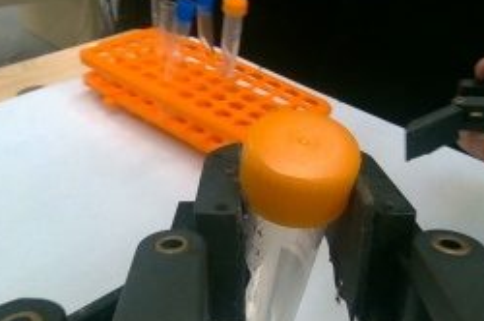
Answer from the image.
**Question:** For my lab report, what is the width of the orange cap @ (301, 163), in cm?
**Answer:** 2.4 cm

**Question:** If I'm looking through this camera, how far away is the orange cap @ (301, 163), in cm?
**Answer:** 8.3 cm

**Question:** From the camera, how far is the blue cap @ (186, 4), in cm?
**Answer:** 35.2 cm

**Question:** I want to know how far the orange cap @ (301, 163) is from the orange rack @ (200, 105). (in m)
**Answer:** 0.317 m

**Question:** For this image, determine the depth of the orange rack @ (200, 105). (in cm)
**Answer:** 39.0 cm

